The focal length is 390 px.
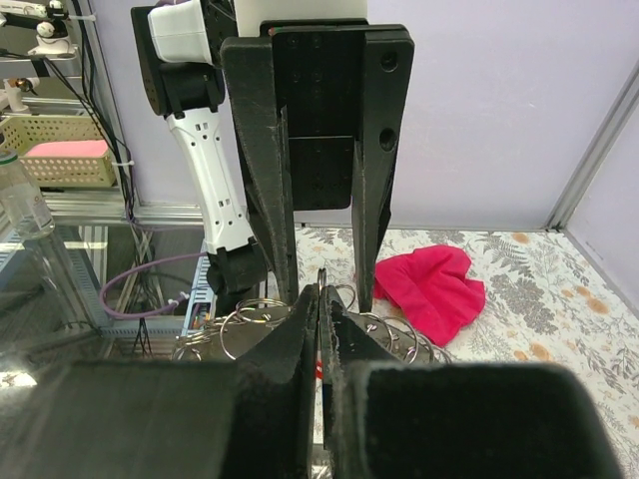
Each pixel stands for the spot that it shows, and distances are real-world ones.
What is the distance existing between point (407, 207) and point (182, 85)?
599mm

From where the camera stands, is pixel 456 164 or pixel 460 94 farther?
pixel 456 164

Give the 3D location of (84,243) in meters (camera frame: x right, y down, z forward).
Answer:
(-0.476, 0.000, 0.773)

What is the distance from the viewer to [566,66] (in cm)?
74.4

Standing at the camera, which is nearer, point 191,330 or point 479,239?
point 191,330

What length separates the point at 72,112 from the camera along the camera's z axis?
43.88 inches

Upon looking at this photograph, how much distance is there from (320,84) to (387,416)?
0.550ft

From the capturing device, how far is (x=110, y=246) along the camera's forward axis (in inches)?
31.44

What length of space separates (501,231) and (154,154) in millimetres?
797

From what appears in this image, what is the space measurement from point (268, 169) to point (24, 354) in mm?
619

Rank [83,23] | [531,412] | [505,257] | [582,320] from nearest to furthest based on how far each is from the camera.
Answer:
[531,412], [83,23], [582,320], [505,257]

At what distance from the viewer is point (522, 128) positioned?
0.822 m

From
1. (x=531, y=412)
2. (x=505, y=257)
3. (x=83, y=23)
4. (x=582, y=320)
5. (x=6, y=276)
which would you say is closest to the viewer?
(x=531, y=412)

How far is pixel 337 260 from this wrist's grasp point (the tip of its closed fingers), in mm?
638

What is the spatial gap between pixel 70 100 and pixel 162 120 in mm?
635

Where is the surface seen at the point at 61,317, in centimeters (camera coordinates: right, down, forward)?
(-47.0, 13.3, 69.5)

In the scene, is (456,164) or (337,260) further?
(456,164)

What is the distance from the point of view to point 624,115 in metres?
0.794

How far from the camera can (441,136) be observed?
0.822 meters

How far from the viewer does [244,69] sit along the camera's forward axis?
6.23 inches

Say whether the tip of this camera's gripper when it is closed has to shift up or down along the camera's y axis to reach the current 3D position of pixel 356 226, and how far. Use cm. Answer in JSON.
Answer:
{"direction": "up", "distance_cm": 2.7}

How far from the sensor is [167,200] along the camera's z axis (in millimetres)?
872

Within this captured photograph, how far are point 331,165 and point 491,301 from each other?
0.632 meters

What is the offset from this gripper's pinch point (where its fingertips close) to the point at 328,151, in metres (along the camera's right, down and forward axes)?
(0.004, -0.067, 0.055)

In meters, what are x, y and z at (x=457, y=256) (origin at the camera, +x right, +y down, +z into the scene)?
(0.249, 0.024, 0.722)

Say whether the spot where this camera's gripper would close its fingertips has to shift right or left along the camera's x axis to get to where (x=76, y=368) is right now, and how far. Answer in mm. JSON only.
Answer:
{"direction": "left", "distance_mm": 21}

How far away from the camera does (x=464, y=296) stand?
27.25 inches
